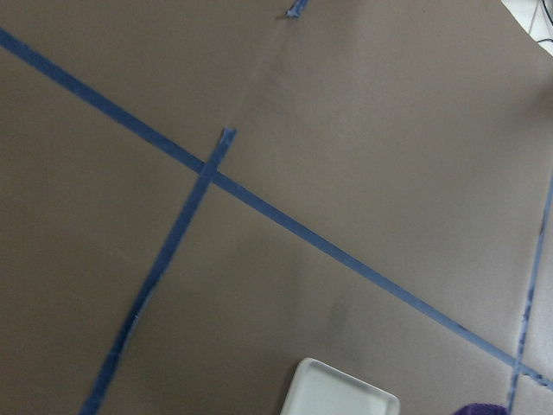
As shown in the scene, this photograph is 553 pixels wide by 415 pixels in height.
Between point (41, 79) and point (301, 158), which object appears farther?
point (301, 158)

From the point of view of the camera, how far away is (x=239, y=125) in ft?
1.045

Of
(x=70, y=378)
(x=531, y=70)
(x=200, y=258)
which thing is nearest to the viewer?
(x=70, y=378)

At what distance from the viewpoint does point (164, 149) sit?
0.289 meters

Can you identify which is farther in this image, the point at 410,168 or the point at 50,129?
the point at 410,168

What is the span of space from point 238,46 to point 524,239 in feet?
1.313

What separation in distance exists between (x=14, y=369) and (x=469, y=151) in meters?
0.456

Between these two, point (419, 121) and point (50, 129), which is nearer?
point (50, 129)

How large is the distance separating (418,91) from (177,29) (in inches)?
9.91

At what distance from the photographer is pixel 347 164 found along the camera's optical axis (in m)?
0.366

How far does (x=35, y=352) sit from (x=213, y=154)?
0.568 feet

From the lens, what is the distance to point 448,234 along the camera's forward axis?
41.9 cm

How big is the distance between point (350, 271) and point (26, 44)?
0.960 feet

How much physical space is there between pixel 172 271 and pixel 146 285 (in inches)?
0.77

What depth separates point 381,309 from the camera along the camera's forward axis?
0.367 m

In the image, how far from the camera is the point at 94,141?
267 mm

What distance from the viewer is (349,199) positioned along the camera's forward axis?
36.3cm

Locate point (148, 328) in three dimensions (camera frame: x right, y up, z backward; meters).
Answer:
(-0.087, -0.080, -0.271)

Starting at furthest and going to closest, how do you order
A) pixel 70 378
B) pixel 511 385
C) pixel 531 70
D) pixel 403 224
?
1. pixel 531 70
2. pixel 511 385
3. pixel 403 224
4. pixel 70 378

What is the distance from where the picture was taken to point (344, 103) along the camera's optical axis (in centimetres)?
37.1

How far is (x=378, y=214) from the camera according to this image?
37.7 cm

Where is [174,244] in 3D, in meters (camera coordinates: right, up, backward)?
(-0.073, -0.024, -0.285)

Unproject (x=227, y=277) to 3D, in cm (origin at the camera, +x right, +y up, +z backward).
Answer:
(-3.7, -5.1, -30.1)
